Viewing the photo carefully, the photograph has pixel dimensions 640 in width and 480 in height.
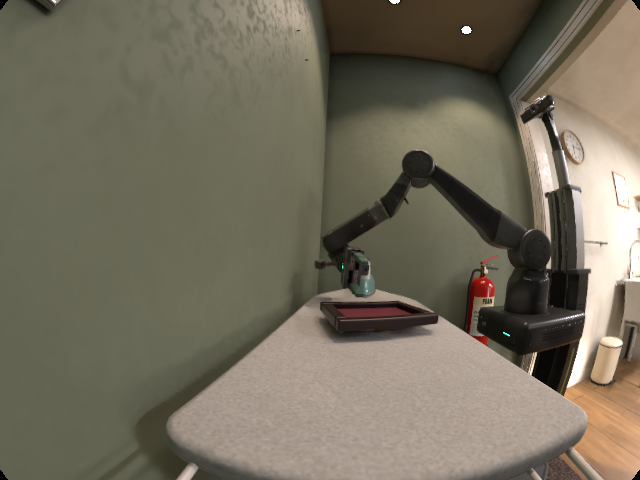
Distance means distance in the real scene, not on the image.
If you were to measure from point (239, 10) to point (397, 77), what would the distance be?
142.3cm

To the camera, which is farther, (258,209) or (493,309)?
(493,309)

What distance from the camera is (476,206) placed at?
1.843ft

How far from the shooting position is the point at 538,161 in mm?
954

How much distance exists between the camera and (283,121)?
533mm

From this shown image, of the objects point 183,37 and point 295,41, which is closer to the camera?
point 183,37

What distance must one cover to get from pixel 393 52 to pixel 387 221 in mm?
1261

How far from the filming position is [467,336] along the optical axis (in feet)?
1.17

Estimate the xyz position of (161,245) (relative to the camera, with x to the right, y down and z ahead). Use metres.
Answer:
(-0.151, 0.005, 0.192)

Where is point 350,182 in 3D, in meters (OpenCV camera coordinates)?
(0.166, -0.313, 1.261)

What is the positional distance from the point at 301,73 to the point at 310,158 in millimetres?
337

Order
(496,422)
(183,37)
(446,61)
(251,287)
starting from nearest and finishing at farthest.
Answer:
(496,422), (183,37), (251,287), (446,61)

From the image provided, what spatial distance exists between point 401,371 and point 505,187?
4.745ft

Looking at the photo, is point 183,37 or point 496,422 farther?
point 183,37

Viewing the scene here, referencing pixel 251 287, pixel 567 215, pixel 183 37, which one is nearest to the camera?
pixel 183 37

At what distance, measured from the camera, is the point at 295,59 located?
57.2cm

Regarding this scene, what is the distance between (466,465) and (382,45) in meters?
1.92

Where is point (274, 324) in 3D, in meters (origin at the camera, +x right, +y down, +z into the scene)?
(-0.110, 0.204, 0.541)

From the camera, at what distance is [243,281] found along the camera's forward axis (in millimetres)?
378

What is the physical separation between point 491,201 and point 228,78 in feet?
4.71

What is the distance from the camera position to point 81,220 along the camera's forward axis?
4.07 inches

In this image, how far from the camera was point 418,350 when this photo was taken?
315 millimetres

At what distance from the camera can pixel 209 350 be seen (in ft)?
0.88
